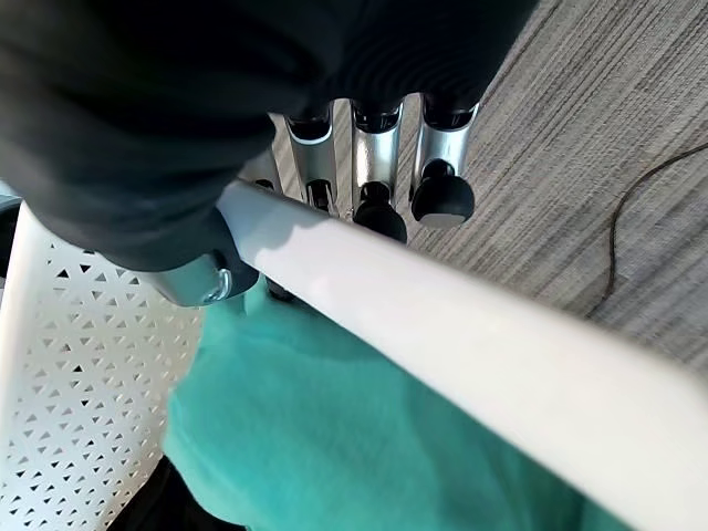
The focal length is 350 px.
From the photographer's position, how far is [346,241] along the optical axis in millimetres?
88

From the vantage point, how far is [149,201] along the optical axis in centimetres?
6.6

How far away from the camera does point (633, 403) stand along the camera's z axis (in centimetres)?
5.8

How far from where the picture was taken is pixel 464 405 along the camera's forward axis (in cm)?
7.4

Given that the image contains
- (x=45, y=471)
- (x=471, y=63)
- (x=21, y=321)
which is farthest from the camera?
(x=45, y=471)

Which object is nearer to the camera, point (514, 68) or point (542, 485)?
point (542, 485)

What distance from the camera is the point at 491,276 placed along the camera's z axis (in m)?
0.655

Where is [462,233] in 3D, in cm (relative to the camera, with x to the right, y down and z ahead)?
(24.9, -9.4, 68.3)

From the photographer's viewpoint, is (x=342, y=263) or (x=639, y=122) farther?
(x=639, y=122)

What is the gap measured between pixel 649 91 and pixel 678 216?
0.620ft

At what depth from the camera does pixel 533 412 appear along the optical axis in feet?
0.216

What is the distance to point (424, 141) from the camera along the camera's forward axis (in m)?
0.114

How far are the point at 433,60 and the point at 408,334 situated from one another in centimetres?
5.8

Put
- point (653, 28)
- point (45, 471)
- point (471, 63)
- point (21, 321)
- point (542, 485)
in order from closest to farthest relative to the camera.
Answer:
point (471, 63)
point (542, 485)
point (21, 321)
point (45, 471)
point (653, 28)

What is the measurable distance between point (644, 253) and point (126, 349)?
668 millimetres

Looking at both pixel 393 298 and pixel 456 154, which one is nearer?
pixel 393 298

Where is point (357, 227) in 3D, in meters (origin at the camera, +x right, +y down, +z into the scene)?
(0.006, -0.014, 0.089)

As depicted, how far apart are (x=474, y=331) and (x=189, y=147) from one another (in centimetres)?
6.4

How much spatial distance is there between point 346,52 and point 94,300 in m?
0.174

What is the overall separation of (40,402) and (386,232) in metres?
0.194

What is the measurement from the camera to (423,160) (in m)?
0.121

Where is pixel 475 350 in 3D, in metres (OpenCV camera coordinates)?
(0.028, 0.014, 0.071)

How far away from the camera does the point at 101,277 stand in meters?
0.172
